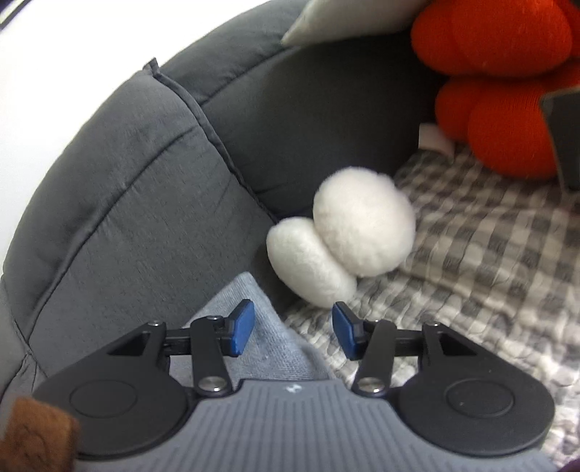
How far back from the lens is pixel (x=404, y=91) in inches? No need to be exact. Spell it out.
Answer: fourteen inches
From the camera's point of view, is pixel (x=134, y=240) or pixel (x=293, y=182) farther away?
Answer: pixel (x=293, y=182)
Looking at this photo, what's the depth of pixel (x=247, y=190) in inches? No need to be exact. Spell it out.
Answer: fifteen inches
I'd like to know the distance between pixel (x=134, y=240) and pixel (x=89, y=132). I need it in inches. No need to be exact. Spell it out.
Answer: nine inches
